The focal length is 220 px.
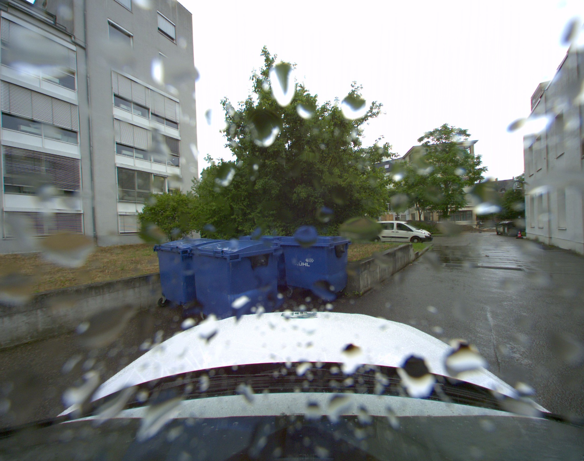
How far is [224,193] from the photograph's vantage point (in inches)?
341

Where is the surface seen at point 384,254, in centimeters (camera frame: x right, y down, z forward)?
(246, 70, 608)

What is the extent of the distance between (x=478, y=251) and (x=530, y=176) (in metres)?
9.82

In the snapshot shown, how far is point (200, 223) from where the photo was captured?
418 inches

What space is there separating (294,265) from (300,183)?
5.22 meters

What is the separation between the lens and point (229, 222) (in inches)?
354

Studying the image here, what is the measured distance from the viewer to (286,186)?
8.24m

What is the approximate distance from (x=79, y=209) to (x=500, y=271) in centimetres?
1998

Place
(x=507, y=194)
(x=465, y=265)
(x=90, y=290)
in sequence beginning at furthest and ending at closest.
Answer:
(x=507, y=194) → (x=465, y=265) → (x=90, y=290)

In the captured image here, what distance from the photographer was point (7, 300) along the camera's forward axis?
2941 millimetres

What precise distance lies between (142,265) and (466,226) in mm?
54130

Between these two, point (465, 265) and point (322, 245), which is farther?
point (465, 265)

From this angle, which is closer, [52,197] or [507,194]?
[52,197]

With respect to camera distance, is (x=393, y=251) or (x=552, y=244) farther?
(x=552, y=244)

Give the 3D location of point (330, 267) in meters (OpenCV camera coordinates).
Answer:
(0.65, 0.72, 4.16)

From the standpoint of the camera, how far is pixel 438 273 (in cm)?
673

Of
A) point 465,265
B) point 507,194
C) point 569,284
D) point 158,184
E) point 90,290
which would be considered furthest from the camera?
point 507,194

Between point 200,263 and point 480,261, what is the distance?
34.7 ft

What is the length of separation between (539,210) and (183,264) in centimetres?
2096

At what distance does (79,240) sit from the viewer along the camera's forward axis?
1253 cm

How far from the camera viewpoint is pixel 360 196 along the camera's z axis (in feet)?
26.6

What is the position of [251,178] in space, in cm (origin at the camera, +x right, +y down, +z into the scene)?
(-180, -201, 872)

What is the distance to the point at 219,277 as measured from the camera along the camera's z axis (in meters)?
3.14
